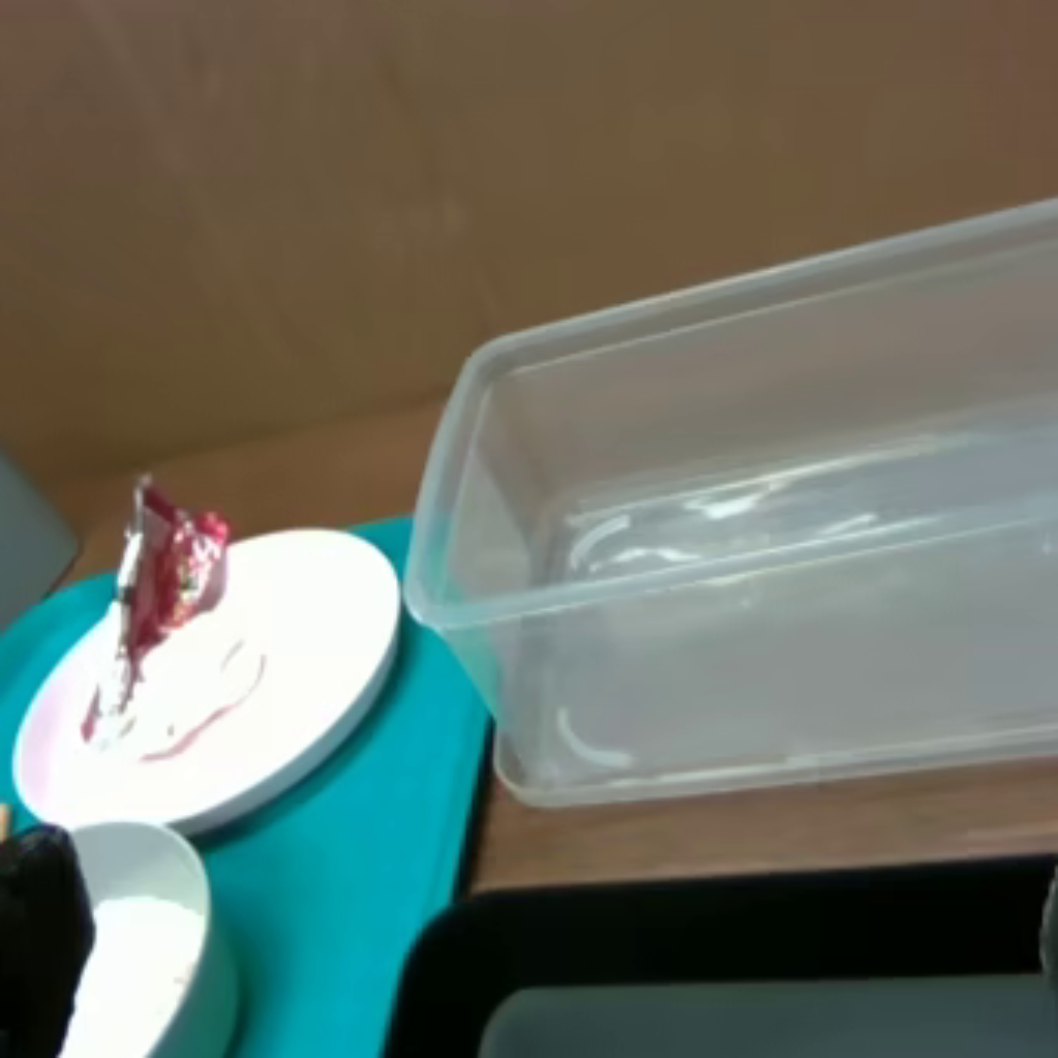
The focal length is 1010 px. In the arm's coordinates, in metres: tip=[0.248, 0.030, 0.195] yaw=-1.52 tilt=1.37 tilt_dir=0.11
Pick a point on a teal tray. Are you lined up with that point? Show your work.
Teal tray: pixel (333, 870)
Spot straight below the gripper: below the image
Gap right in the image ≈ -0.151 m
Gap up in the image ≈ 0.165 m
Image right, in the arm's axes = (cos(yaw), sin(yaw)) = (cos(-1.52), sin(-1.52)) = (0.051, -0.999)
Image up, in the arm's axes = (-sin(yaw), cos(yaw)) = (0.999, 0.051)
Move = gap right · image right + gap up · image up = -0.151 · (0.051, -0.999) + 0.165 · (0.999, 0.051) = (0.157, 0.159) m
Target = tip + move = (0.248, 0.030) + (0.157, 0.159) = (0.405, 0.189) m
Length of the move = √(0.157² + 0.159²) = 0.223 m
Lined up (within 0.02 m)? 0.223 ≥ 0.02, so no
